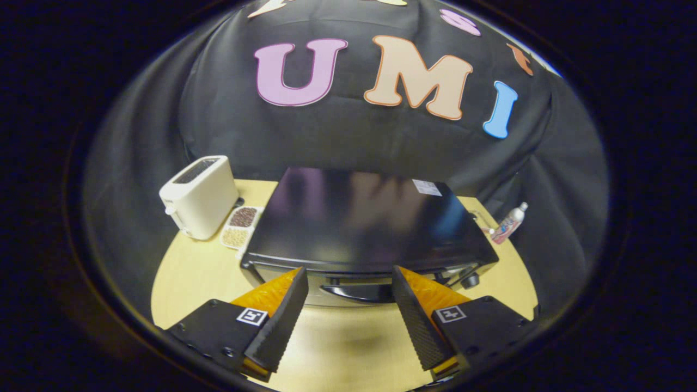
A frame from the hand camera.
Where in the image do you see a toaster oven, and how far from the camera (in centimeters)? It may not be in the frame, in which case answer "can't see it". [359, 228], 21 centimetres
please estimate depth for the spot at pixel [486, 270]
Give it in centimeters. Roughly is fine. About 20 centimetres.
